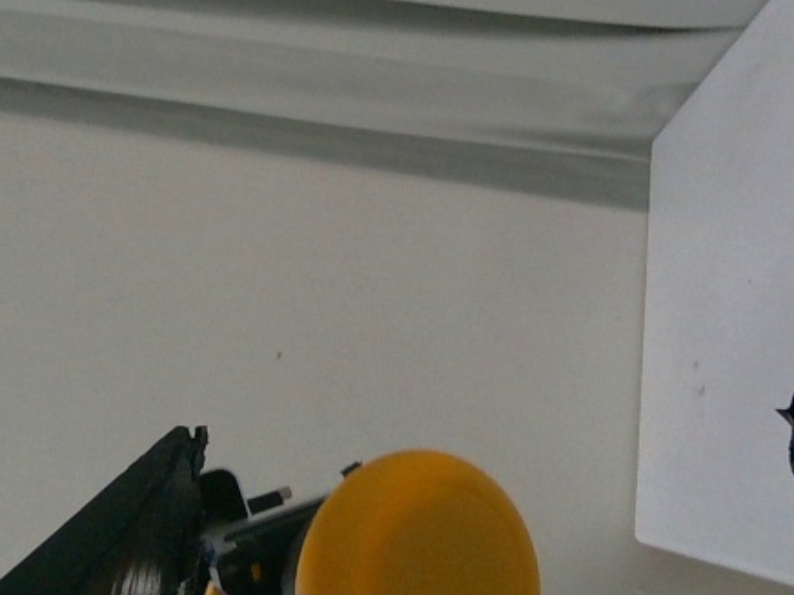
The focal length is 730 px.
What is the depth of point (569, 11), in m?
0.635
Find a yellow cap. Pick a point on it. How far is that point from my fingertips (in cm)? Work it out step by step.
Where the fingertips would meet: pixel (464, 429), depth ≈ 10.0 cm
Yellow cap: pixel (416, 572), depth ≈ 9.7 cm
Ahead = object depth − fingertip depth = 9.7 − 10.0 = -0.3 cm
Right of the fingertips ≈ -0.7 cm
Down from the fingertips ≈ 1.9 cm
Straight-line distance = √(ahead² + right² + down²) = √((-0.3)² + (-0.7)² + 1.9²) = 2.0 cm
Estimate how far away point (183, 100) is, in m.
0.868
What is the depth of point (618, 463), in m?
0.814
